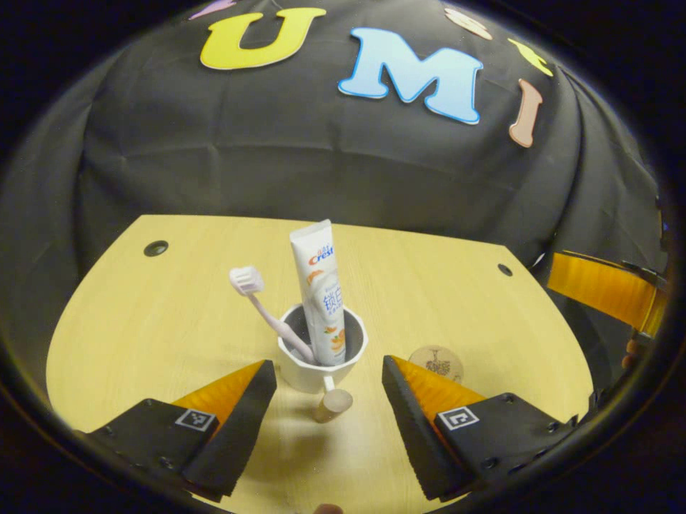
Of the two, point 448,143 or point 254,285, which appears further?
point 448,143

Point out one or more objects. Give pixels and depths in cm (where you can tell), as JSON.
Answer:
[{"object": "slim pinkish toothbrush", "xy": [266, 311]}, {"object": "round white cup", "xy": [322, 360], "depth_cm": 21.3}, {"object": "pale wood-grain tabletop", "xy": [166, 322], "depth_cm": 26.6}, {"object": "flat white toothpaste", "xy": [321, 285]}]

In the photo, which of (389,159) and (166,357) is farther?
(389,159)

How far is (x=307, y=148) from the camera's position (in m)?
0.538

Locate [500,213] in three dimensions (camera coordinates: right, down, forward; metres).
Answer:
(0.602, -0.190, 0.705)

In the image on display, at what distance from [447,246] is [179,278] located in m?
0.688

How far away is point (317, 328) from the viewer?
0.646 feet

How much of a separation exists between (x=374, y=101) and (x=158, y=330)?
734mm

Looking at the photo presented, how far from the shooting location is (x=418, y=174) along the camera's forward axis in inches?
24.03

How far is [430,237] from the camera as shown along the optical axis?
2.183 ft

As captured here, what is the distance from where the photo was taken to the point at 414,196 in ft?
2.154

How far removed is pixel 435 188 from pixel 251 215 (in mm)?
570

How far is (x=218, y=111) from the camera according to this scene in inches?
16.41

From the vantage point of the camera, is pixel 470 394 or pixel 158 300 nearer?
pixel 470 394

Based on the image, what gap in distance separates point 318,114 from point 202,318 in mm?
583

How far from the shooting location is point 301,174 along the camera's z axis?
1.906 feet

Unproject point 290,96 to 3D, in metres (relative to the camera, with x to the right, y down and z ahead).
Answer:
(-0.120, -0.467, 0.436)

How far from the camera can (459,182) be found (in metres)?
0.626
